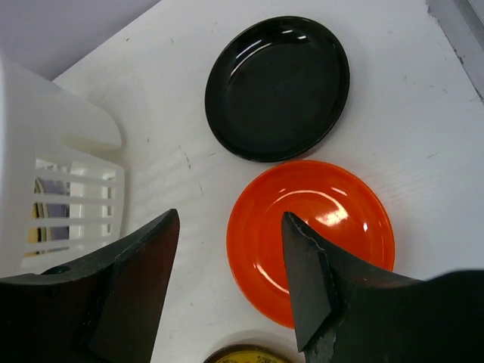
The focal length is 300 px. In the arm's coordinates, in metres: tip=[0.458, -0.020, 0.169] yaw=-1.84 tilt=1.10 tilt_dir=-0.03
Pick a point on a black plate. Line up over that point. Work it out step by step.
Black plate: pixel (276, 86)
Spot straight below the gripper: (302, 226)
Offset right in the image ≈ -0.021 m
Offset up in the image ≈ 0.141 m
Image right, in the arm's axes = (cos(yaw), sin(yaw)) = (cos(-1.84), sin(-1.84)) = (-0.266, -0.964)
Image up, in the arm's axes = (-sin(yaw), cos(yaw)) = (0.964, -0.266)
Move = offset right · image right + offset up · image up = -0.021 · (-0.266, -0.964) + 0.141 · (0.964, -0.266) = (0.142, -0.017) m
New position = tip + move = (0.458, -0.020) + (0.142, -0.017) = (0.600, -0.037) m
Length of the move = √(0.142² + (-0.017)²) = 0.143 m
Lined up before the move (within 0.02 m)? 0.143 ≥ 0.02, so no
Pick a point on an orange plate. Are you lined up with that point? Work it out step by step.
Orange plate: pixel (333, 200)
Spot straight below the gripper: (302, 226)
Offset right in the image ≈ 0.029 m
Offset up in the image ≈ 0.023 m
Image right, in the arm's axes = (cos(yaw), sin(yaw)) = (cos(-1.84), sin(-1.84)) = (-0.266, -0.964)
Image up, in the arm's axes = (-sin(yaw), cos(yaw)) = (0.964, -0.266)
Move = offset right · image right + offset up · image up = 0.029 · (-0.266, -0.964) + 0.023 · (0.964, -0.266) = (0.014, -0.034) m
New position = tip + move = (0.458, -0.020) + (0.014, -0.034) = (0.472, -0.054) m
Length of the move = √(0.014² + (-0.034)²) = 0.037 m
Lined up (within 0.02 m)? 0.037 ≥ 0.02, so no
